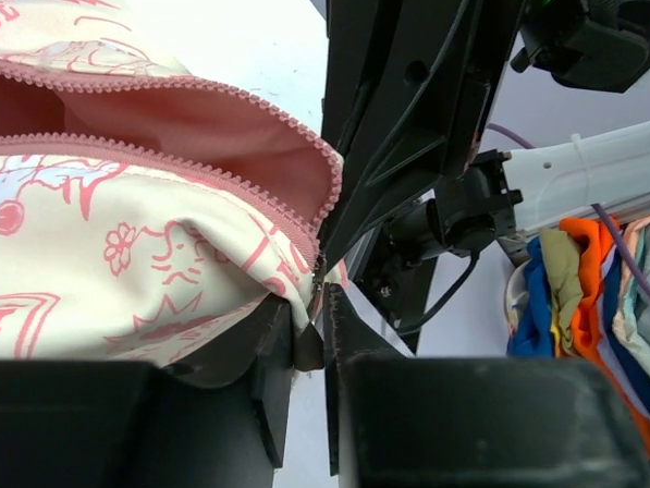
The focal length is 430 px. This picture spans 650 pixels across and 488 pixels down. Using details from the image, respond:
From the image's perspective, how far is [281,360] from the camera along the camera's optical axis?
0.358 feet

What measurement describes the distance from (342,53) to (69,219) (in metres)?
0.106

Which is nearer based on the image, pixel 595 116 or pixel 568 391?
pixel 568 391

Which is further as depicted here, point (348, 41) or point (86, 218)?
point (348, 41)

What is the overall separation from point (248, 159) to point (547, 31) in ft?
0.587

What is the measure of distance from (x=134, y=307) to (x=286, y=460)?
231 millimetres

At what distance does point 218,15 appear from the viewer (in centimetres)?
43.5

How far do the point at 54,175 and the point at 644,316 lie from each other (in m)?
0.639

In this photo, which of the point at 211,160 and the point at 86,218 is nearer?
the point at 86,218

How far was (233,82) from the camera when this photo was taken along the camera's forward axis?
0.416 meters

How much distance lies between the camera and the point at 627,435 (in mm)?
31

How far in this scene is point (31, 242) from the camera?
12.4 centimetres

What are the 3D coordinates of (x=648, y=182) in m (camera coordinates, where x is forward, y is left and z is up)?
(0.366, -0.280, 0.053)

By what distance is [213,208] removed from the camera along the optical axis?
0.429 ft

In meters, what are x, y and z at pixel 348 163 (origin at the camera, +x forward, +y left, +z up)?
(0.156, -0.009, 0.029)

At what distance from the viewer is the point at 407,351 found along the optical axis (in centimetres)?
46.3

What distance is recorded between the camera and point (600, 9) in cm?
20.7
